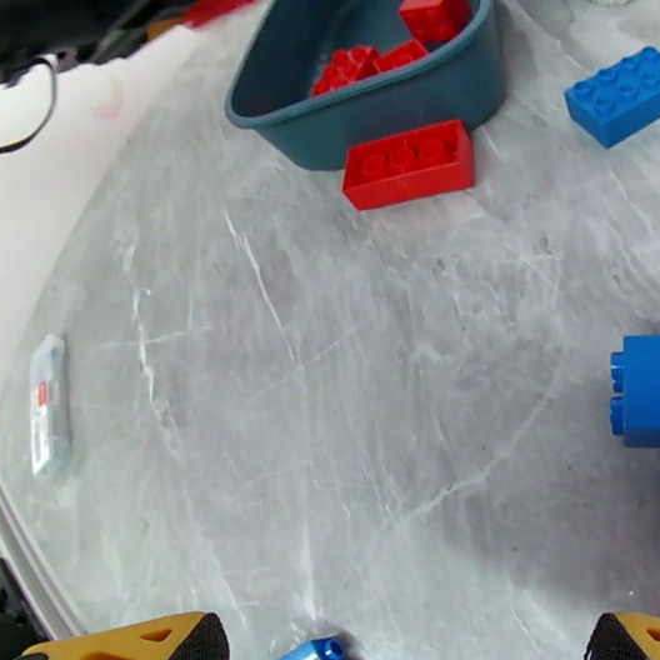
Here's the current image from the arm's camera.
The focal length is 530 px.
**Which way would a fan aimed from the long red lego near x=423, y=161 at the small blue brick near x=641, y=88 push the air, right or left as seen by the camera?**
Right.

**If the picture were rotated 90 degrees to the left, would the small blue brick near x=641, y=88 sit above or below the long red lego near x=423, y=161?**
Above.

